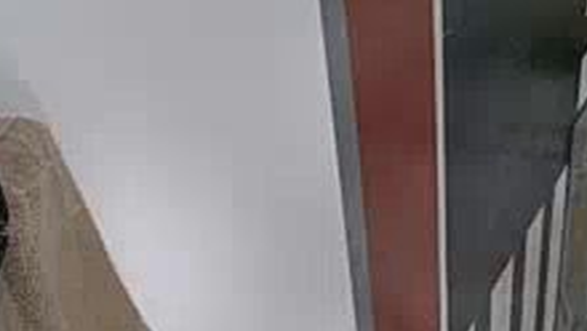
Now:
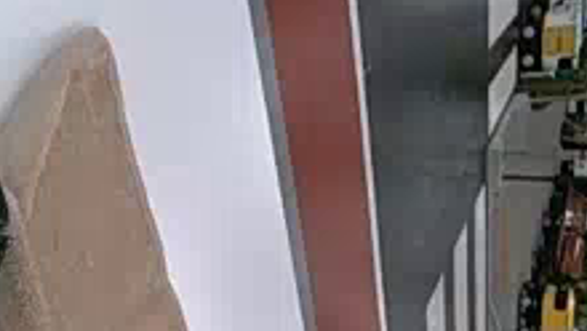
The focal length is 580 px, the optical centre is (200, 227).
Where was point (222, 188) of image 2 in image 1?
[267, 134]
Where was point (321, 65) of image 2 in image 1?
[396, 26]
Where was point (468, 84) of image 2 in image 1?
[558, 54]
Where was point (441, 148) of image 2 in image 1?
[522, 122]
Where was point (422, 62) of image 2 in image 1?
[509, 28]
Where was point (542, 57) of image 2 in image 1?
out of view
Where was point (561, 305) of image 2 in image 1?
out of view
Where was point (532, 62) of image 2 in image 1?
out of view
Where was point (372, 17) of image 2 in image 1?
out of view
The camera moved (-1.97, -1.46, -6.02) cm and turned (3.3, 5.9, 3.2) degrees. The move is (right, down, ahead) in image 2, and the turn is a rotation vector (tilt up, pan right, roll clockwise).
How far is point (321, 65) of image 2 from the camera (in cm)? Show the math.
In image 1: (396, 26)
Lens distortion: small
With the camera's turn undone = (396, 26) rotated by (-3.3, -5.9, -3.2) degrees = (319, 59)
Shift in y = 59 - 65 = -6 px, too small to triangulate
Depth by eye ≈ 262.0 cm
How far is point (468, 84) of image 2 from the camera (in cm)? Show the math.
In image 1: (558, 54)
Lens distortion: small
With the camera's turn undone = (558, 54) rotated by (-3.3, -5.9, -3.2) degrees = (467, 81)
Shift in y = 81 - 84 = -3 px, too small to triangulate
Depth by eye ≈ 523.7 cm
